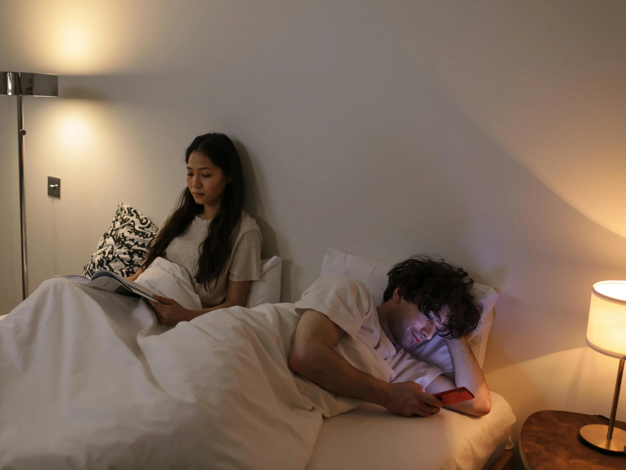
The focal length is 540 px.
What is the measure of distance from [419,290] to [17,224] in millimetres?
2589

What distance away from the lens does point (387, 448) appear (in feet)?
4.42

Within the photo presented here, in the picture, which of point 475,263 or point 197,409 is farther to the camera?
point 475,263

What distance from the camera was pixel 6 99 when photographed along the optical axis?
3030mm

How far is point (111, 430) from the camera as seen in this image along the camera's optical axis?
1.09 metres

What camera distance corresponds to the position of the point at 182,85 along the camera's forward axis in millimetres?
2434

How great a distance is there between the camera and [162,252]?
91.5 inches

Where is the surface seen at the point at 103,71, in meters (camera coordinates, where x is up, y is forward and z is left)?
(0.83, 2.73, 1.07)

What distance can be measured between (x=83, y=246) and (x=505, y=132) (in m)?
2.32

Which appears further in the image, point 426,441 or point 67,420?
point 426,441

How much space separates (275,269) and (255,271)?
0.09m

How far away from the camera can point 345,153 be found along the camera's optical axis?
6.57ft

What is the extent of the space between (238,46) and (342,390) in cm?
147

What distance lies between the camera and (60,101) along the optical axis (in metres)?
2.92

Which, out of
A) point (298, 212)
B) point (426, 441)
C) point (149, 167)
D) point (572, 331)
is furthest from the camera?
point (149, 167)

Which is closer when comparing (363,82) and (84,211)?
(363,82)

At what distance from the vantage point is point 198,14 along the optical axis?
2328 mm

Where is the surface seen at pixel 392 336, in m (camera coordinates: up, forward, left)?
(-0.34, 1.80, -0.26)

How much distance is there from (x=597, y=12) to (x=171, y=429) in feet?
4.99

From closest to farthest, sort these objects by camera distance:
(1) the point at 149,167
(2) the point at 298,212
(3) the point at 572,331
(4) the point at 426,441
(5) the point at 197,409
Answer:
(5) the point at 197,409 → (4) the point at 426,441 → (3) the point at 572,331 → (2) the point at 298,212 → (1) the point at 149,167

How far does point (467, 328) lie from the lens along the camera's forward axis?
5.44 ft

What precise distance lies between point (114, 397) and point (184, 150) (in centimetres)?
149

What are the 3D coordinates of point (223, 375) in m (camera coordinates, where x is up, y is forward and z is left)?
(-0.33, 1.24, 0.21)
